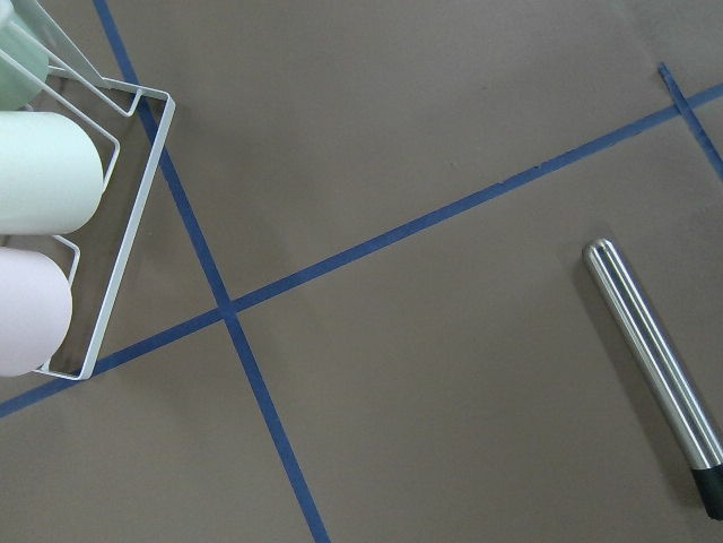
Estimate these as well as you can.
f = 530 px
Input: I want to know how far the surface at (373, 339) is from the camera. Report lengths in inches. No need to be exact.
Output: 15 in.
Input: How far does the camera sit from the surface at (384, 238), in inches? No need to be exact.
Output: 16 in.
Input: Is distance camera to the surface at (316, 204) smaller than 25 in? (Y/N)
Output: Y.
